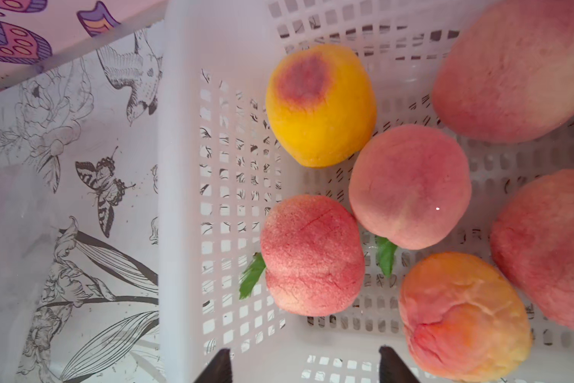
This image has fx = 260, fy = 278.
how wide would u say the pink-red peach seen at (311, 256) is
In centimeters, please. I'd put it at 6.0cm.
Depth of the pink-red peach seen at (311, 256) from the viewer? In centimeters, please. About 14.6cm.
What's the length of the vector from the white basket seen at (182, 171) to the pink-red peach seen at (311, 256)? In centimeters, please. Around 8.1cm, point to point.
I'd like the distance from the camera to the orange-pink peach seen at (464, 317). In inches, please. The camera is 4.8in from the orange-pink peach seen at (464, 317).
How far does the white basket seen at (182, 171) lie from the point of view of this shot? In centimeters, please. Estimated at 13.5cm.
